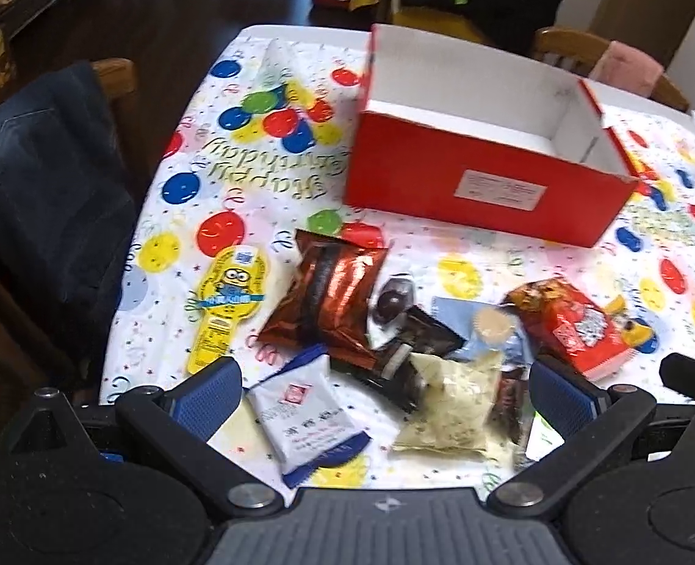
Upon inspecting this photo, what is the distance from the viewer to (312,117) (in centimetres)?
51.9

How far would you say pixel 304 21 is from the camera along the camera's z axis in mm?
2323

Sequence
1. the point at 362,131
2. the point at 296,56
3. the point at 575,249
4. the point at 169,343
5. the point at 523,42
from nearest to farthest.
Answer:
the point at 169,343, the point at 362,131, the point at 575,249, the point at 296,56, the point at 523,42

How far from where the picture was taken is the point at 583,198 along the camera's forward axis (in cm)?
39.6

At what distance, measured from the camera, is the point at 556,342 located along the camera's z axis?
33.1 centimetres

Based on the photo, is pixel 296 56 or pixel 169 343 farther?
pixel 296 56

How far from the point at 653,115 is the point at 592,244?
456 mm

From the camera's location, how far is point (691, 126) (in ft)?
2.474

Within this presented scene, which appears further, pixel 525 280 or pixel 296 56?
pixel 296 56

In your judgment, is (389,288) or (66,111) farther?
(66,111)

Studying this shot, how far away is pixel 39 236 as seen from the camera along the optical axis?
439 millimetres

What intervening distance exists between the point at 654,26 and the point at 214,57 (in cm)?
249.2

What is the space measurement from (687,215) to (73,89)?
0.878 meters

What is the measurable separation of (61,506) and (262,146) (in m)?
0.459

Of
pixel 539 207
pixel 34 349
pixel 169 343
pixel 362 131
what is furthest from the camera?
pixel 34 349

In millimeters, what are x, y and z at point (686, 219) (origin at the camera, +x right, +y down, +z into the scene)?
(494, -85, 529)

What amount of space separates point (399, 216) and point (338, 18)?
8.076 feet

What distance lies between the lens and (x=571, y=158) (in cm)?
51.4

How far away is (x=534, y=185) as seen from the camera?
0.390 m

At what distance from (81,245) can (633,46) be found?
2.880 m

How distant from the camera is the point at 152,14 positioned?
2.220 metres

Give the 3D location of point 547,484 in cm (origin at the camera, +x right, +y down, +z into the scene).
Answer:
(3.1, 3.2, 6.2)

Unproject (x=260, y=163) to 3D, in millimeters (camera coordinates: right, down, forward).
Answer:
(-92, -121, 456)
